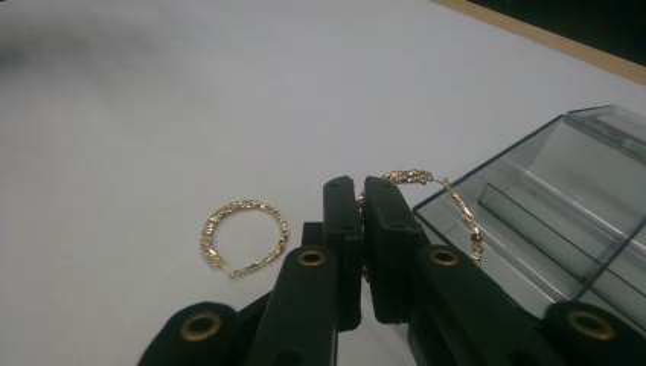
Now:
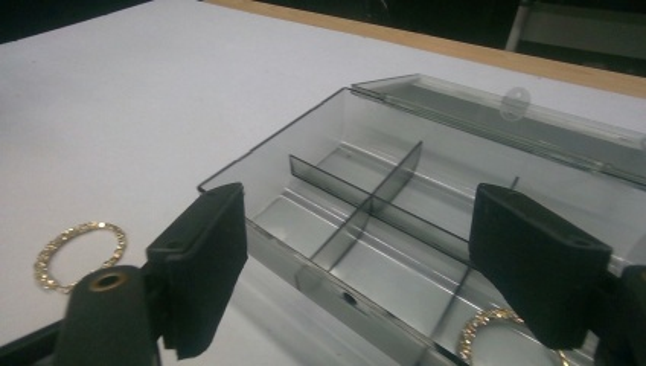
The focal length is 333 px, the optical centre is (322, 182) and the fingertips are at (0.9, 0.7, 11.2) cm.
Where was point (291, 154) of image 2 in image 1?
[490, 183]
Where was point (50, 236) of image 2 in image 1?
[212, 204]
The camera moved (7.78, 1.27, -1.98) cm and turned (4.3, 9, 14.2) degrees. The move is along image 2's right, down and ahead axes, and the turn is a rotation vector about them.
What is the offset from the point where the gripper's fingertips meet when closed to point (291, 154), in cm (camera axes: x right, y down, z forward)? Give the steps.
Same point in image 1: (490, 183)
Lens distortion: small
With the camera's turn undone = (490, 183) rotated by (-4.3, -9, -14.2) degrees = (428, 174)
Disparity in x = 428 - 291 = 137 px
Pixels from centre = 428 - 322 = 106 px
Depth = (focal length · move right - pixels from centre · move ahead) / disparity = (333 · 7.78 - 106 · (-1.98)) / 137 = (2590.74 - (-209.88)) / 137 = 2800.62 / 137 = 20.4 cm
Right of the camera = (x - centre x) · depth / focal length = (291 - 322) · 20.4 / 333 = -1.9 cm
Down from the camera = (y - centre y) · depth / focal length = (154 - 182) · 20.4 / 333 = -1.7 cm
From the fingertips = (right, down, depth) - fingertips = (-1.9, -1.7, 20.4) - (0.9, 0.7, 11.2) = (-2.8, -2.4, 9.2) cm
Between the fingers? no
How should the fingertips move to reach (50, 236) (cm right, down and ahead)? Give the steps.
Same point in image 1: (212, 204)
Lens distortion: small
With the camera's turn undone = (212, 204) rotated by (-4.3, -9, -14.2) degrees = (162, 267)
Disparity in x = 162 - 50 = 112 px
Pixels from centre = 162 - 322 = -160 px
Depth = (focal length · move right - pixels from centre · move ahead) / disparity = (333 · 7.78 - (-160) · (-1.98)) / 112 = (2590.74 - 316.8) / 112 = 2273.94 / 112 = 20.3 cm
Right of the camera ≈ -16.8 cm
Down from the camera ≈ 3.3 cm
From the fingertips = (right, down, depth) - fingertips = (-16.8, 3.3, 20.3) - (0.9, 0.7, 11.2) = (-17.7, 2.6, 9.1) cm
Between the fingers? no
